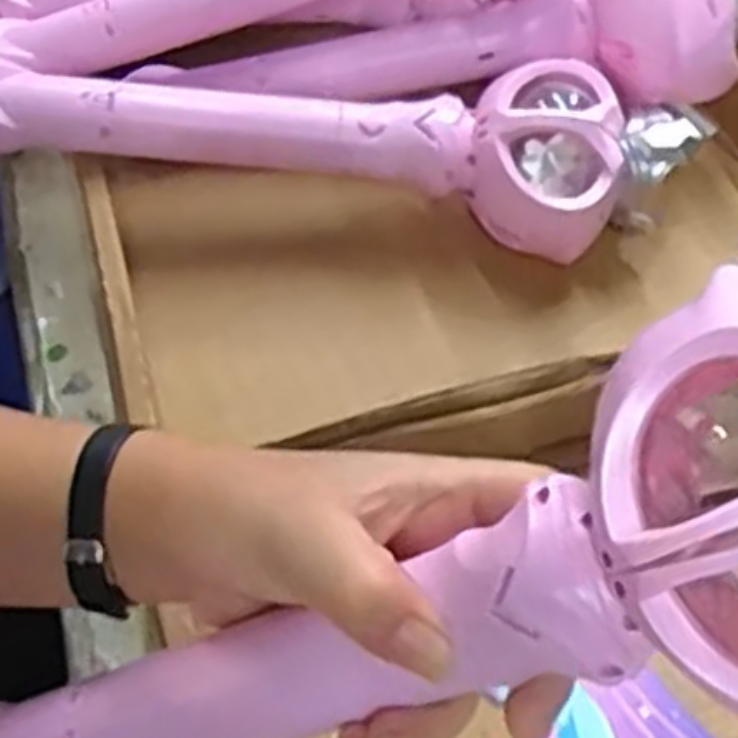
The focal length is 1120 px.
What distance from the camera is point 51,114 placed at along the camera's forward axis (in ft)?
1.781

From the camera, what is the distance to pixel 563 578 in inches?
10.85

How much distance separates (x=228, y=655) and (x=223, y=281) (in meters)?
0.286

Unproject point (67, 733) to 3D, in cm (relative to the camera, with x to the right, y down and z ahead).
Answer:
(-9.6, 11.4, 36.0)

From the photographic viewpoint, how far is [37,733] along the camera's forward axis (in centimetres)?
36.6

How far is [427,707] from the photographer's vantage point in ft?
1.032

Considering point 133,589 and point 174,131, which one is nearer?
point 133,589

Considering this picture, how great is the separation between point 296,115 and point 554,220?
13.8 centimetres

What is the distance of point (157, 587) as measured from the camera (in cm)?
36.4

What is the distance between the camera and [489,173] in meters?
0.553

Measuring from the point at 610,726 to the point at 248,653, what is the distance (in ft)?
0.594

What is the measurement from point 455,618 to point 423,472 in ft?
0.156

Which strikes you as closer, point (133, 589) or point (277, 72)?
point (133, 589)

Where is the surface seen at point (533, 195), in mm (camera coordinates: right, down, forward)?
(79, -85, 544)

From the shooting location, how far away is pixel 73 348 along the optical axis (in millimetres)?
572

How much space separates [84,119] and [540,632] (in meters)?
0.373

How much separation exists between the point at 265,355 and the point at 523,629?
0.307 m

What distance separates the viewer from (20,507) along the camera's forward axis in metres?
0.376

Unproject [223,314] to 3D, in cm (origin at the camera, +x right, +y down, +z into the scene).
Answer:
(-7.7, -2.9, 58.3)

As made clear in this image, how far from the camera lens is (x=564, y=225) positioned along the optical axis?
54.6cm
